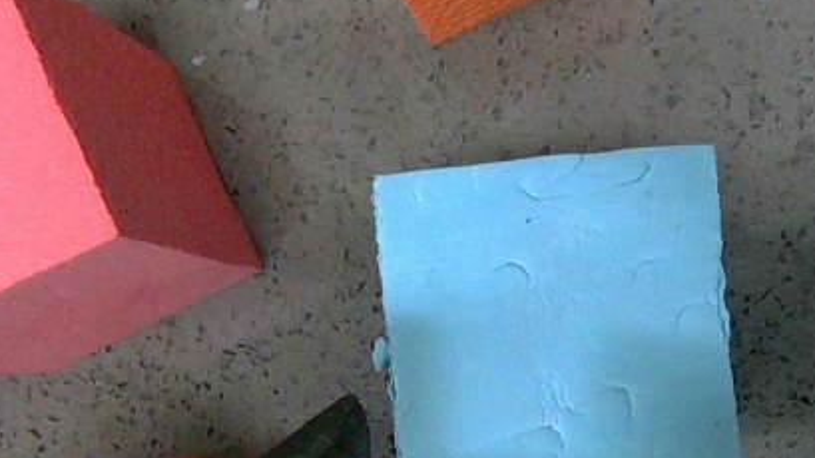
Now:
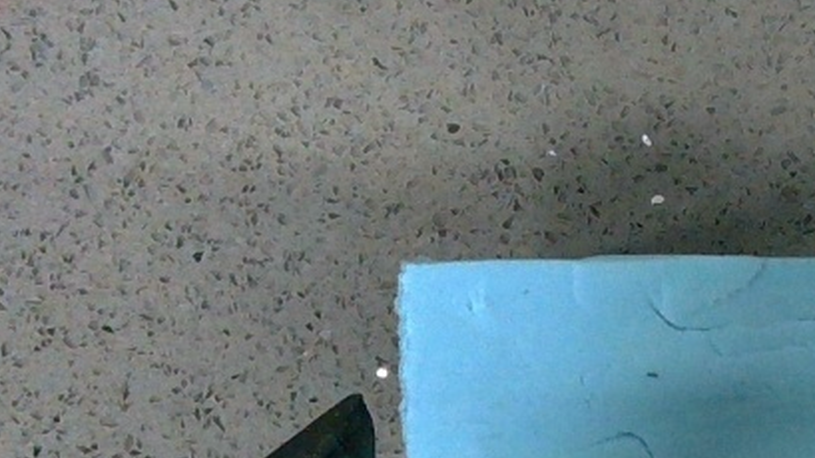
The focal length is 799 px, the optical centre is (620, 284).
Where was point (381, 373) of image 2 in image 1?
out of view
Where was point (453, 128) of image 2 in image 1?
out of view
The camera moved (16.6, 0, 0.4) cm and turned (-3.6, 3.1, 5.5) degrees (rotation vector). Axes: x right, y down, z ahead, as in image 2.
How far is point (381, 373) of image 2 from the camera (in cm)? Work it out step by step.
In image 1: out of view, so can't triangulate
Depth ≈ 19.3 cm
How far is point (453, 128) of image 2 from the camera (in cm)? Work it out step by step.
In image 1: out of view, so can't triangulate
Depth ≈ 19.7 cm
